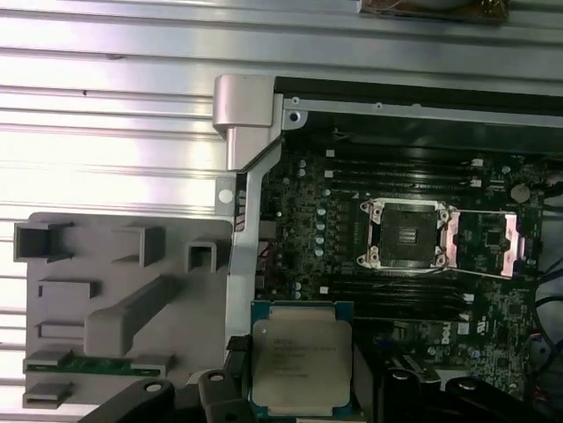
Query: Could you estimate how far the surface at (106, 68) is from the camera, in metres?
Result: 0.367 m
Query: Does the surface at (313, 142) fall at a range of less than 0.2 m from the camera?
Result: no
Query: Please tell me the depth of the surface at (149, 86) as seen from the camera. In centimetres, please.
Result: 36.9 cm
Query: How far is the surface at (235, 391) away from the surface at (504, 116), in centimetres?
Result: 21.8 cm
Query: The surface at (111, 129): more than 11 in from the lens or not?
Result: yes
